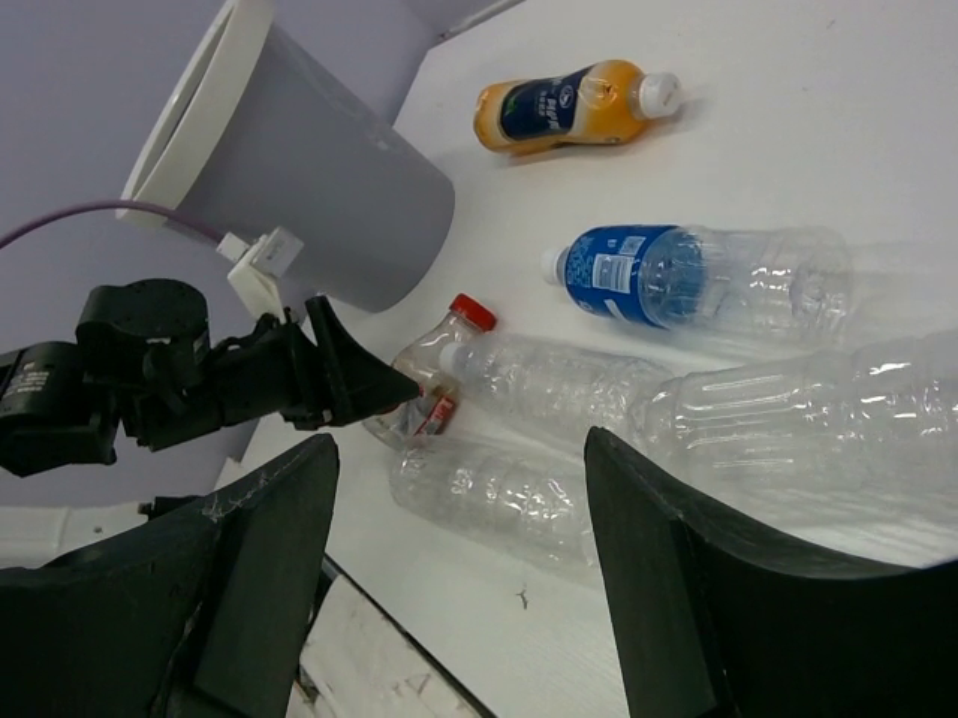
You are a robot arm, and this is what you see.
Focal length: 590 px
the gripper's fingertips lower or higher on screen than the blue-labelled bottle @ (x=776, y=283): lower
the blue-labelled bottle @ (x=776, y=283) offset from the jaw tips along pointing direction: 6.7 inches
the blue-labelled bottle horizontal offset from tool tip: 6.9 inches to the right
